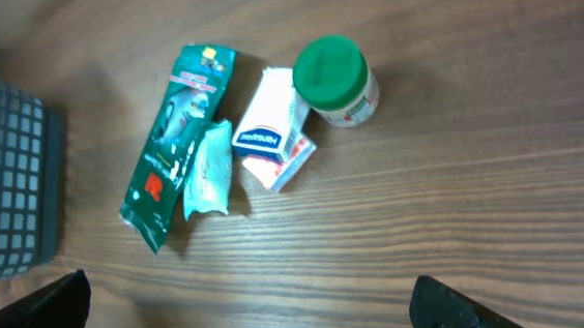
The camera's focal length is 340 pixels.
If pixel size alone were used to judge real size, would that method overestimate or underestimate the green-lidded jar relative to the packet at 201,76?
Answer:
overestimate
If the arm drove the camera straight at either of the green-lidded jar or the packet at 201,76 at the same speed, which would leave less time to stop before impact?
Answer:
the green-lidded jar
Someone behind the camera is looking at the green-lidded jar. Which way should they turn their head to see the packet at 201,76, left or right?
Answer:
left
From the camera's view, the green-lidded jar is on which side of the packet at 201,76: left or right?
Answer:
right
